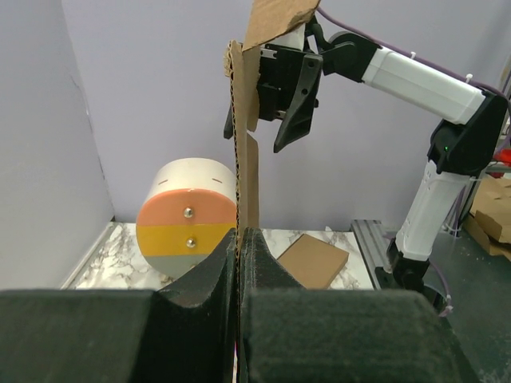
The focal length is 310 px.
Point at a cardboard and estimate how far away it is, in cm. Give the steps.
Position in the image: (313, 261)
Edges: (292, 244), (335, 276)
Span in the image = sqrt((335 - 292)**2 + (276 - 244)**2) = 54 px
True span ~ 13.8 cm
Depth = focal length * true span / span in the image = 310 * 13.8 / 54 = 79.2 cm
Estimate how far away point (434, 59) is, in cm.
74.6
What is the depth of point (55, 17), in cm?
68.0
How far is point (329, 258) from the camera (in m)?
0.783
